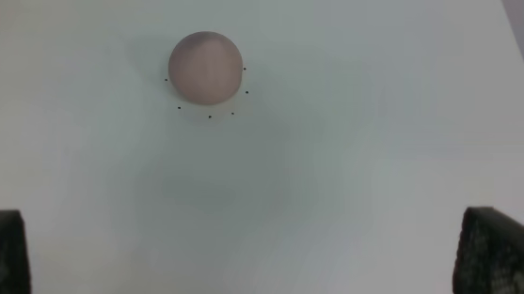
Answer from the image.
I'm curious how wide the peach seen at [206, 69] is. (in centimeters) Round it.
About 7 cm.
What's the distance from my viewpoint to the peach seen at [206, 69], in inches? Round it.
About 19 in.
